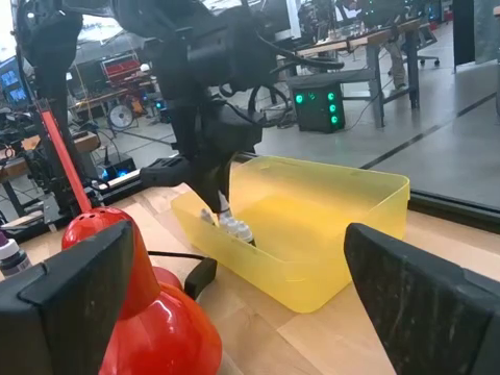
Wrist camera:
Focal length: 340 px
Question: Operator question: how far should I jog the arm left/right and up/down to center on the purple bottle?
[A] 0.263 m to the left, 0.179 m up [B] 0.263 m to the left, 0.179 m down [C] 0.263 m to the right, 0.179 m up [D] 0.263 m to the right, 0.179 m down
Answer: [B] 0.263 m to the left, 0.179 m down

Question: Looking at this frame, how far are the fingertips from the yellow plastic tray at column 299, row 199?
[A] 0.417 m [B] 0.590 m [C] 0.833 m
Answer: [A] 0.417 m

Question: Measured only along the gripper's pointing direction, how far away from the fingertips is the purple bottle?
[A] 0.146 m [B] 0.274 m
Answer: [B] 0.274 m

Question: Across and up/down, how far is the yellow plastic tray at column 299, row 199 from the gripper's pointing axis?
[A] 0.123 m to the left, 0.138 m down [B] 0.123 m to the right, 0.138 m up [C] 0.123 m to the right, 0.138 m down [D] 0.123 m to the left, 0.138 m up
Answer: [C] 0.123 m to the right, 0.138 m down

